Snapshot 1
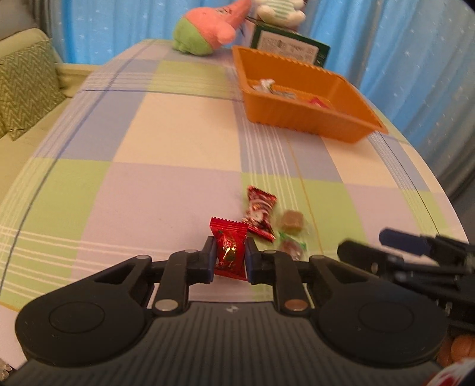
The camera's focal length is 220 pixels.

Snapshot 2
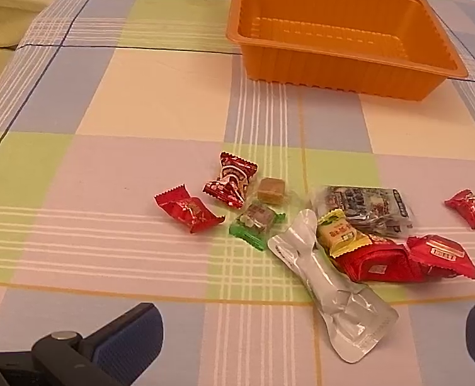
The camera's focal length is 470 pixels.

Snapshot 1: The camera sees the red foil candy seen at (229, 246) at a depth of 147 millimeters.
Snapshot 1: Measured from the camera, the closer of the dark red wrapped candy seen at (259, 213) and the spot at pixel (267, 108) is the dark red wrapped candy seen at (259, 213).
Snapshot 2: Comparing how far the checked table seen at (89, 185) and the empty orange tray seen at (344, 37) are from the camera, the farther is the empty orange tray.
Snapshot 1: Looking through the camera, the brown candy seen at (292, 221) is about 206 millimeters away.
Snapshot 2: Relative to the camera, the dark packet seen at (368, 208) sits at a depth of 369 millimeters.
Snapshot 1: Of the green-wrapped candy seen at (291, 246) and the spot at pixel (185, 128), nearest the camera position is the green-wrapped candy seen at (291, 246).
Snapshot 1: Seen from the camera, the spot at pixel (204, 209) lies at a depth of 209 millimeters.
